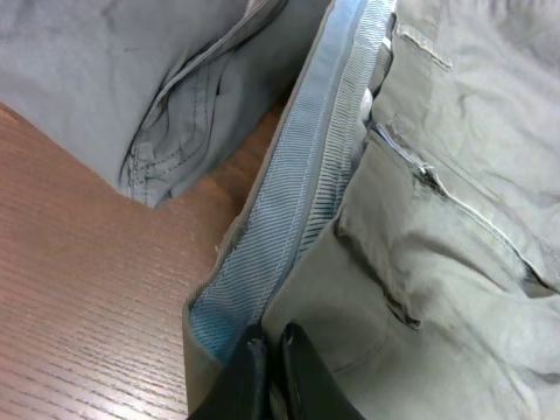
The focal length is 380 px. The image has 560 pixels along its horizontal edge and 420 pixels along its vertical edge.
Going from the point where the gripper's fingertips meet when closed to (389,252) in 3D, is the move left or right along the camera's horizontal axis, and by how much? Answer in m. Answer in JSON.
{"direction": "right", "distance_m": 0.070}

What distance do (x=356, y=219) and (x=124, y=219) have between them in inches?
5.42

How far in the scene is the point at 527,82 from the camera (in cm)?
25.7

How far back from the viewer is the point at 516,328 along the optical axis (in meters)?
0.239

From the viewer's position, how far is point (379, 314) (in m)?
0.228

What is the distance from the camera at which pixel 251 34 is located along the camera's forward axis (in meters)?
0.215

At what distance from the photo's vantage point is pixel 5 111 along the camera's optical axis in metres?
0.218

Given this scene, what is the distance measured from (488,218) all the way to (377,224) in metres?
0.077

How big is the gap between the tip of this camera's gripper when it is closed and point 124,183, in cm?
13.6

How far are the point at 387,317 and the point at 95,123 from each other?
7.67 inches

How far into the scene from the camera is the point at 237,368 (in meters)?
0.069

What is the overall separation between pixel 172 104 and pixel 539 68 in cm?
24.4

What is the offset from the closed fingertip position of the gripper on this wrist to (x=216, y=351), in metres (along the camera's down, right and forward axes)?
(0.004, -0.015, 0.007)

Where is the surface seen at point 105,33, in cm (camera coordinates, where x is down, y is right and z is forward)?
(-8.6, -8.5, 18.3)

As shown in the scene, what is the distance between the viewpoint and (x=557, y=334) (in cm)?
24.1

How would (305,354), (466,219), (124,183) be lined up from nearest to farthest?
1. (305,354)
2. (124,183)
3. (466,219)

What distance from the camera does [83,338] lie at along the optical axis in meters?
0.204

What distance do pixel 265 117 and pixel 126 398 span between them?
0.182 m

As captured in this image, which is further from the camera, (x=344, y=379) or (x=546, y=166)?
(x=546, y=166)

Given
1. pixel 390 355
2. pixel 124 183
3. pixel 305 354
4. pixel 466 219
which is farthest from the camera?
pixel 466 219

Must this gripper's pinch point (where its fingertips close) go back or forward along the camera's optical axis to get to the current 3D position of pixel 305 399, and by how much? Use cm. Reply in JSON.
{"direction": "back", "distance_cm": 3.6}

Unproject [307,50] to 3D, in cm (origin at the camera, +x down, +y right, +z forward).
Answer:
(-10.0, 1.7, 23.7)

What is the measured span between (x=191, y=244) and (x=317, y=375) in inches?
6.62

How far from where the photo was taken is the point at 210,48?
0.196m

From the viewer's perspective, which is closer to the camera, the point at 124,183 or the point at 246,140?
the point at 124,183

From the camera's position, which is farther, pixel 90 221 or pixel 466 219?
pixel 466 219

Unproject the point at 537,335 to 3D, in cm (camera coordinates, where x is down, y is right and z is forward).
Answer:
(8.0, 16.3, 24.0)
